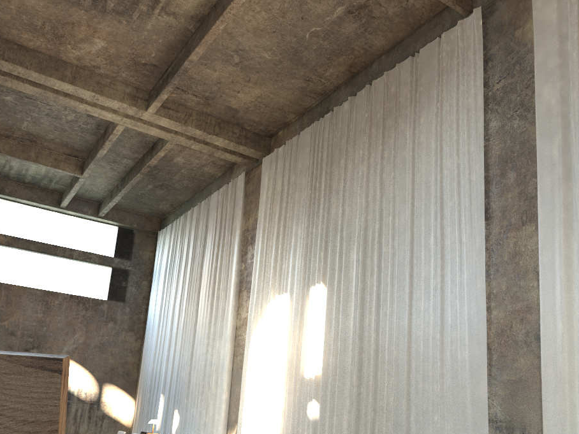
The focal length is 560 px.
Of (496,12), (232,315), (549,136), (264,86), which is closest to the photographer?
(549,136)

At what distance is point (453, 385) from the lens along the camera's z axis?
27.4ft

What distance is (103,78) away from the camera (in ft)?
47.0

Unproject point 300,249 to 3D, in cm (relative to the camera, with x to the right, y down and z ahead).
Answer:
(27, 78, 1330)

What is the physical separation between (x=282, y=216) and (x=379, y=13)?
17.3 feet

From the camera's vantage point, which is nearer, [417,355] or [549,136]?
[549,136]

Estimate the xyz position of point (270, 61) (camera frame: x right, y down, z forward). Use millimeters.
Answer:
(-436, -3501, 13266)

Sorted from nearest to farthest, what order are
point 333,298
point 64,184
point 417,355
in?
point 417,355
point 333,298
point 64,184

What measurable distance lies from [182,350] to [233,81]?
8.81 m

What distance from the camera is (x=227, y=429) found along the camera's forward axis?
47.8 ft

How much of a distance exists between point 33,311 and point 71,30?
11822 mm

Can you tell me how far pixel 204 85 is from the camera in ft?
47.2

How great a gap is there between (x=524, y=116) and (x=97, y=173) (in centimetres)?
1517

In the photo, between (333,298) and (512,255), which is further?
(333,298)

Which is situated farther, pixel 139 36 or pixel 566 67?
pixel 139 36

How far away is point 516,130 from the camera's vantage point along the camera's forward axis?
8925 mm

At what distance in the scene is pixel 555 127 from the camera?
8.13m

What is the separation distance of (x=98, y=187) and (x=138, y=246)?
3.32m

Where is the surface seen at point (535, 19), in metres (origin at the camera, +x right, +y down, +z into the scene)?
(3.81, -3.03, 9.01)

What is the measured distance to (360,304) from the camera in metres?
10.8

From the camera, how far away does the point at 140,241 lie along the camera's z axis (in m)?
23.6

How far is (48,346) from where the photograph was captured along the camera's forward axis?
20567mm

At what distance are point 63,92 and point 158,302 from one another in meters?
9.43
